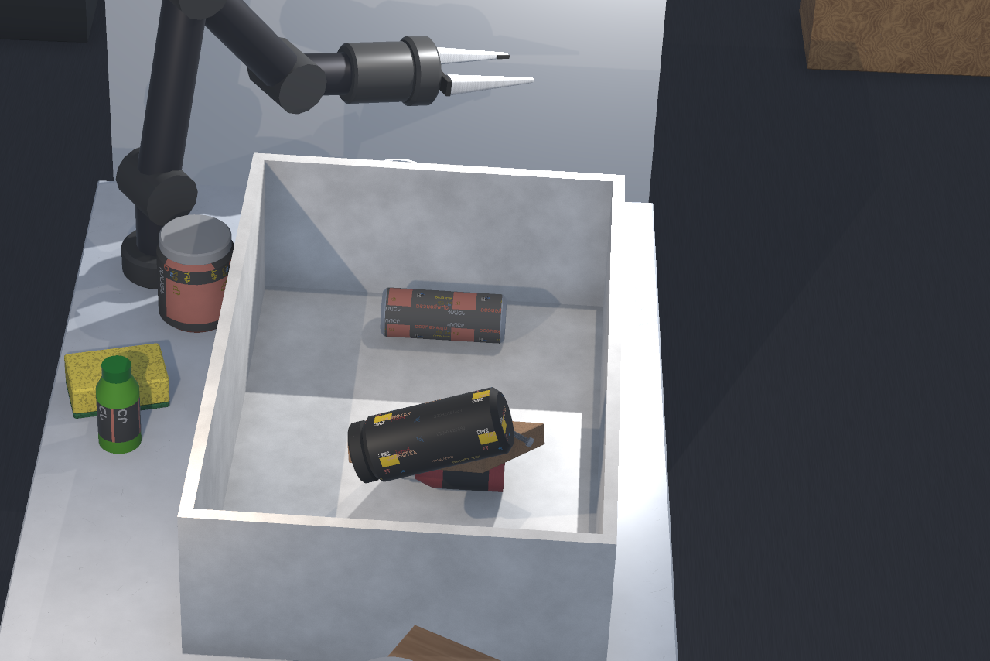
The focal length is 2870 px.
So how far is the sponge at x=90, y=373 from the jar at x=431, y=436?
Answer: 0.45 m.
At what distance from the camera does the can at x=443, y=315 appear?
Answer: 3.07 m.
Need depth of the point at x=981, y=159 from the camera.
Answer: 4.71 m.
